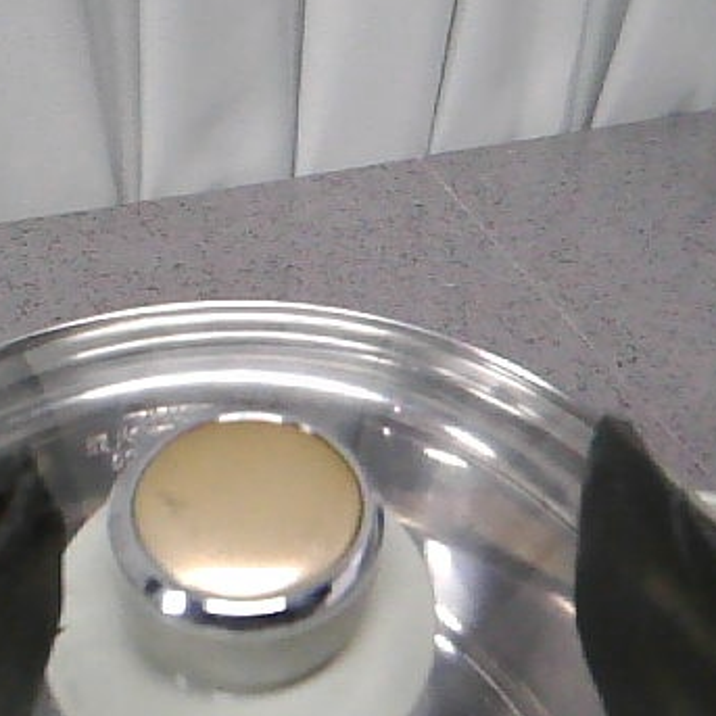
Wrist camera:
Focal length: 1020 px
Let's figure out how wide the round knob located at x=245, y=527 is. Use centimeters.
Maybe 4.2 cm.
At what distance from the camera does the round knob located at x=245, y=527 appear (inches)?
6.5 in or so.
